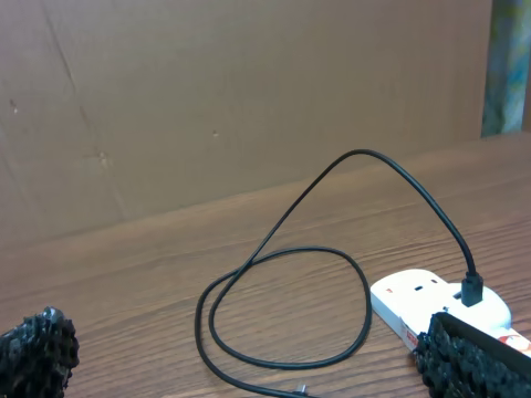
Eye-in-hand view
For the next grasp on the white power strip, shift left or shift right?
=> right
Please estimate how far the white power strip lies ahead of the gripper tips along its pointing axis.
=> 17.7 cm
